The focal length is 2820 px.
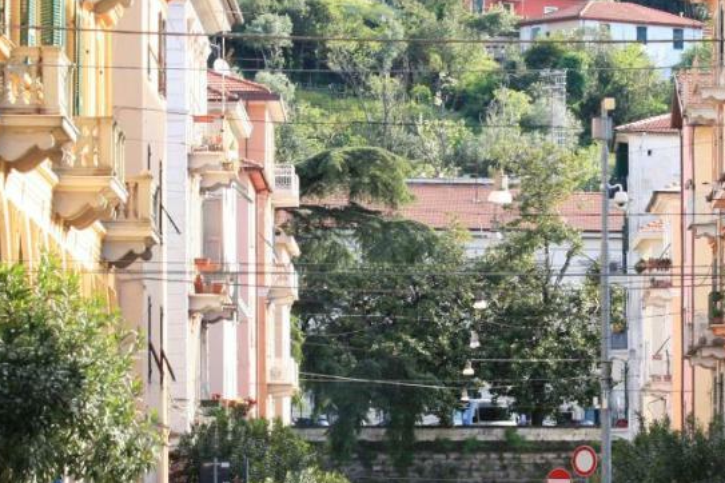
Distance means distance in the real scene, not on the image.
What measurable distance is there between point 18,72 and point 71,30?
8.44 metres

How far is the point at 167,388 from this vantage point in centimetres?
7322

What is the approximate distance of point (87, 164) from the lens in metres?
50.6

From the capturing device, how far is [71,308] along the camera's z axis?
103 feet

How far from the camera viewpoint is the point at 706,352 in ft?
258

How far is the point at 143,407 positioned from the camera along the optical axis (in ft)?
203

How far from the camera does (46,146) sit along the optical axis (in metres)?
42.5

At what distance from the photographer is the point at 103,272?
5843cm

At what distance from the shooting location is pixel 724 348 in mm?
76300

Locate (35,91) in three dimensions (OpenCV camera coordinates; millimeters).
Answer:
(-4952, -2274, 42890)

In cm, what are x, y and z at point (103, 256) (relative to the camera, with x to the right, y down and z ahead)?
(-537, 32, 5868)

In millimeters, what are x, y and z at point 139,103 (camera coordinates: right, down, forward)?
(-5261, -3261, 66778)

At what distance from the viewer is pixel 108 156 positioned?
5187cm

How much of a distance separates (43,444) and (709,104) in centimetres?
4903
